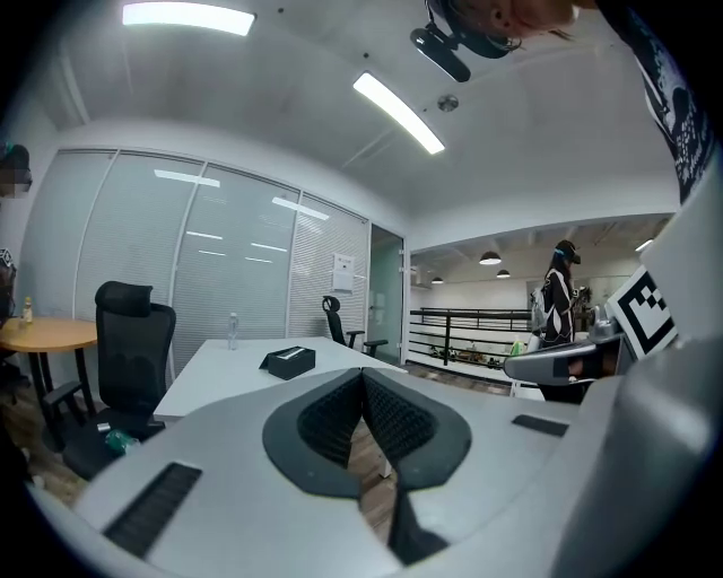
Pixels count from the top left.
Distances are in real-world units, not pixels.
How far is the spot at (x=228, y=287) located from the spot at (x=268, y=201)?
1.0 metres
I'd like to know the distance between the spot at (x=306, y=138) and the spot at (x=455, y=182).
2.5 metres
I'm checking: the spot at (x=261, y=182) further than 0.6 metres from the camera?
yes
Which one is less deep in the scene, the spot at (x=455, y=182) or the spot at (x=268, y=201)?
the spot at (x=268, y=201)
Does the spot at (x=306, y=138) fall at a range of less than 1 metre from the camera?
no
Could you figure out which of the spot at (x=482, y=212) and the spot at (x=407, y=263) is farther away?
the spot at (x=407, y=263)
